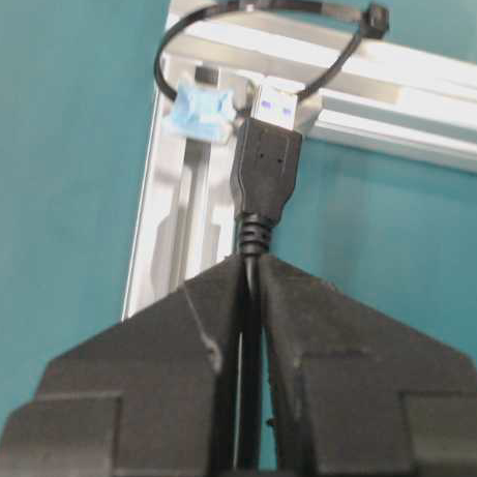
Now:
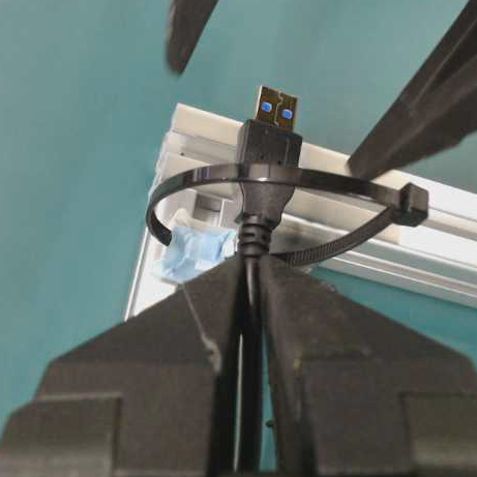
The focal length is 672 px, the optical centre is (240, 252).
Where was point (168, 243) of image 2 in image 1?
[174, 98]
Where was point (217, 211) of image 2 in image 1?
[215, 81]
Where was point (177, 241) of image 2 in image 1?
[182, 97]
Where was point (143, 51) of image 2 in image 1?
out of view
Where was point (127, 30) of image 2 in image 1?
out of view
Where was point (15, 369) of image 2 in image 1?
[52, 229]
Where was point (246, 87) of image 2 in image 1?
out of view
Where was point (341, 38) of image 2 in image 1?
out of view
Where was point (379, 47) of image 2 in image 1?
out of view
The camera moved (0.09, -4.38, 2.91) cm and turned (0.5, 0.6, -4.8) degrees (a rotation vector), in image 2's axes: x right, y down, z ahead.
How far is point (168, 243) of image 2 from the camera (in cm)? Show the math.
Same point in image 1: (174, 98)
Lens distortion: small
Corrected for the turn = (174, 98) rotated by (-0.5, -0.6, 4.8) degrees = (180, 99)
Shift in y = 99 − 243 = -144 px
Pixels from centre = 99 − 252 = -153 px
Depth = (focal length × move down − pixels from centre × move ahead) ÷ shift = (672 × (-4.38) − (-153) × 2.91) ÷ (-144) = (-2943.36 − (-445.23)) ÷ (-144) = -2498.13 ÷ (-144) = 17.3 cm
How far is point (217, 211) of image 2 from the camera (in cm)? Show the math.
Same point in image 1: (215, 81)
Lens distortion: small
Corrected for the turn = (215, 81) rotated by (-0.5, -0.6, 4.8) degrees = (222, 85)
Shift in y = 85 − 211 = -126 px
Pixels from centre = 85 − 252 = -167 px
Depth = (focal length × move down − pixels from centre × move ahead) ÷ shift = (672 × (-4.38) − (-167) × 2.91) ÷ (-126) = (-2943.36 − (-485.97)) ÷ (-126) = -2457.39 ÷ (-126) = 19.5 cm
